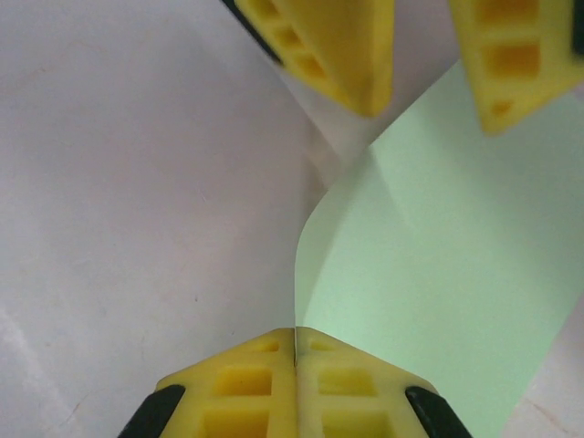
Q: camera to the surface at (106, 374) distance pls
Give it in metres. Digits only.
A: 0.111
Q: Let me know the depth of the counter @ (138, 182). Give it in metres. Digits only.
A: 0.133
Q: Work out how far the surface at (404, 148) is from the camera's viewpoint. Give it in metres. Digits only.
A: 0.152
Q: In this picture, how far from the camera is the surface at (369, 380), in metres? Digits only.
A: 0.069
Q: Of the surface at (398, 38) and the surface at (22, 325), is the latter farther from the camera? (yes/no)
A: no
